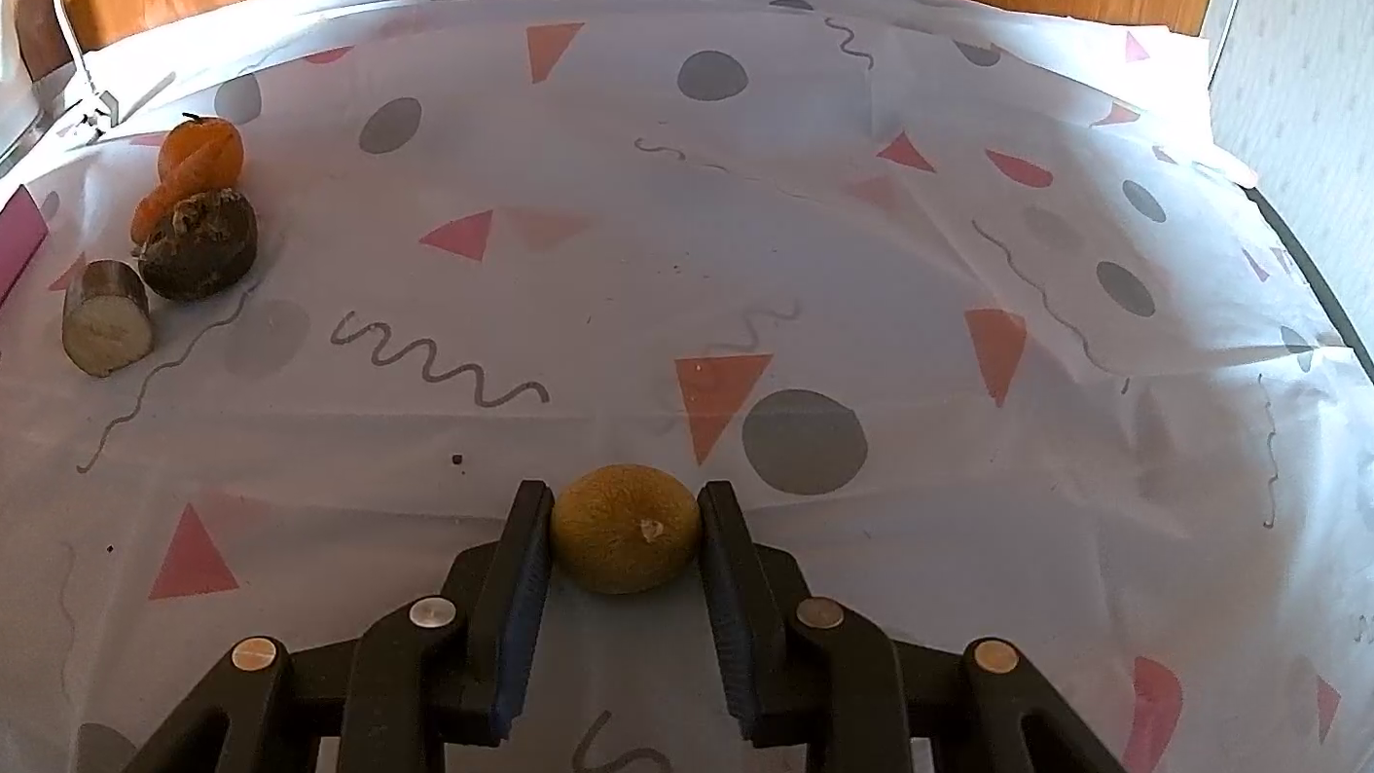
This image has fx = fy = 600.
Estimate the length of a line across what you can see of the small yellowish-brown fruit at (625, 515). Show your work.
Real span ≈ 2.5 cm
Edges: (625, 464), (625, 595)
Apparent span = 595 - 464 = 131 px
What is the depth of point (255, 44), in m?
0.315
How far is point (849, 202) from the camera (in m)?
0.196
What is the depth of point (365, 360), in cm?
15.0
